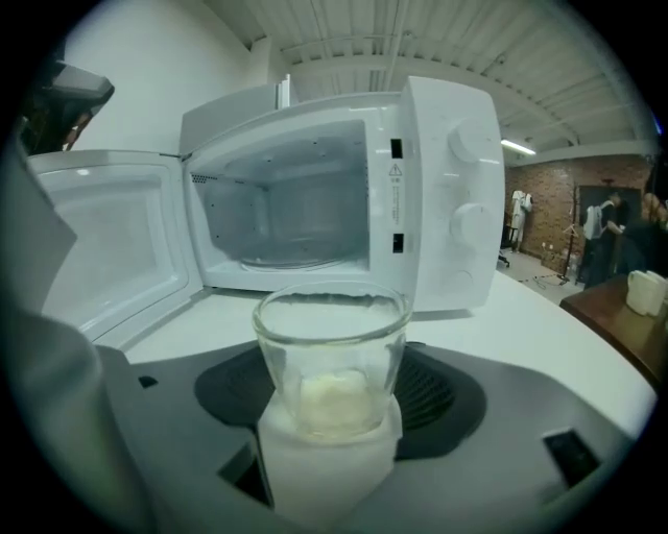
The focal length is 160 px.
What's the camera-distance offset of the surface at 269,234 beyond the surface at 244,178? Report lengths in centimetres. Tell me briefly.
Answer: 14.3 cm farther.
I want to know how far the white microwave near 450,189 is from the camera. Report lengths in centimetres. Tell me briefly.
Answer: That's 11.7 cm.
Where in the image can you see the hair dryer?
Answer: I don't see the hair dryer anywhere in the frame.
